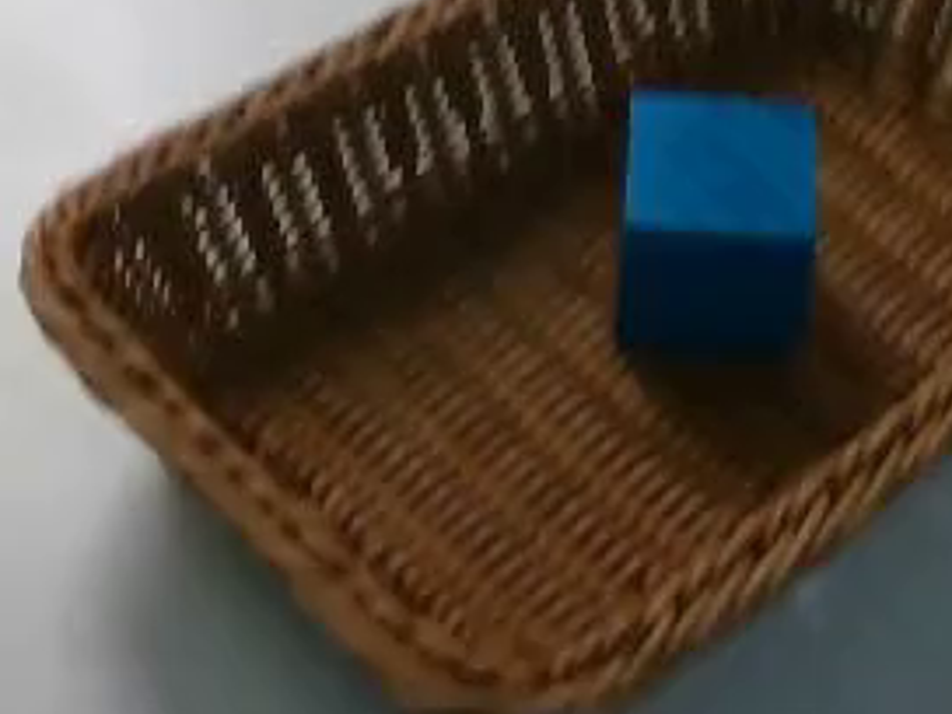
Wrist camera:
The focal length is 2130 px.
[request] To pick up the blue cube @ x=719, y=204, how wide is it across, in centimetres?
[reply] 5 centimetres, roughly.
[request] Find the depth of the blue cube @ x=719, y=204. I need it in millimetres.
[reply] The depth is 544 millimetres.
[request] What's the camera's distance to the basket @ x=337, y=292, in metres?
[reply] 0.59 metres or so.
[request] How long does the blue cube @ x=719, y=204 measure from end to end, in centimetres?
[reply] 7 centimetres or so.
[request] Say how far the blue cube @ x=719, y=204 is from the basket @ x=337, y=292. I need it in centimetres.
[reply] Close to 11 centimetres.
